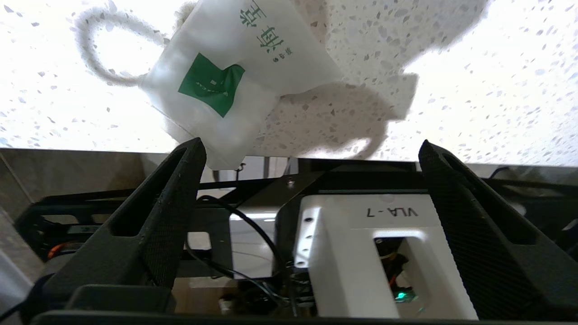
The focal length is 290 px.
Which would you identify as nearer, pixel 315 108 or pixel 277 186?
pixel 315 108

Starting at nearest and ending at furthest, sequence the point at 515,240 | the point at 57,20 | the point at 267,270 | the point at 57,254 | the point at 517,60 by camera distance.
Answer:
the point at 515,240
the point at 57,20
the point at 517,60
the point at 57,254
the point at 267,270

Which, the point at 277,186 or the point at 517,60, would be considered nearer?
the point at 517,60

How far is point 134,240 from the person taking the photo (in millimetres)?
73

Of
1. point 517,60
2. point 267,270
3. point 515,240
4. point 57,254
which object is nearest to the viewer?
point 515,240

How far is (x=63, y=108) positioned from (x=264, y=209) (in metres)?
0.217

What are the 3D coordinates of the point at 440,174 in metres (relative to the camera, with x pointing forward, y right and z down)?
(0.108, 0.056, 0.003)

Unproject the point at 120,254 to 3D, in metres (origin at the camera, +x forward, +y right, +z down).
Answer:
(0.069, -0.039, 0.021)

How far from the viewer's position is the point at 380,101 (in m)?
0.170

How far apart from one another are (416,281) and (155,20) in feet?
1.265

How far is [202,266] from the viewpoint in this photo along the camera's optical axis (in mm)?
393

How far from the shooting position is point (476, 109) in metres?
0.179

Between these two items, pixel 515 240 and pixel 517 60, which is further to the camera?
pixel 517 60

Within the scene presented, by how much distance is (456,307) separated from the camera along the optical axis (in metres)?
0.271

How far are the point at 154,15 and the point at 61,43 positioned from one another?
0.157ft

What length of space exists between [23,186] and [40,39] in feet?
2.217

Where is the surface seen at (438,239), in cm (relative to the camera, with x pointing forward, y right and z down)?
(32.4, 16.6, 8.1)

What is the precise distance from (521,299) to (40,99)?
8.46 inches

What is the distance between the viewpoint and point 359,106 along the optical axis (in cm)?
17.1

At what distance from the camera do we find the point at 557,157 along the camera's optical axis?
0.212 meters

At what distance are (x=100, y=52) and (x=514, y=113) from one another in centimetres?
23.7

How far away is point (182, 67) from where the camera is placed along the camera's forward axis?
0.136m

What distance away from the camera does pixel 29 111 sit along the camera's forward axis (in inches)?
6.25
